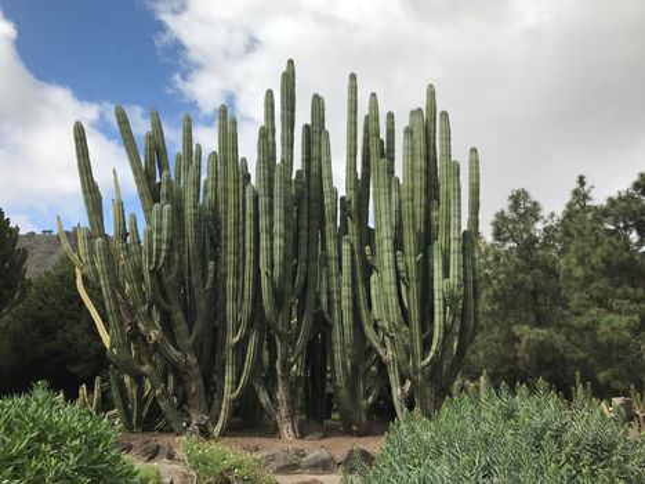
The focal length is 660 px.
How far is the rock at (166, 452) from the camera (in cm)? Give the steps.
Edges: (156, 456), (175, 456)
Real size: about 26.0 cm
Size in pixels = 175 - 156 = 19 px
Depth = focal length * real size / size in pixels = 660 * 26.0 / 19 = 903.2 cm
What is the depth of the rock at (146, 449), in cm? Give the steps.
Edges: (136, 450), (160, 450)
Real size: about 32.6 cm
Size in pixels = 160 - 136 = 24 px
Depth = focal length * real size / size in pixels = 660 * 32.6 / 24 = 896.5 cm
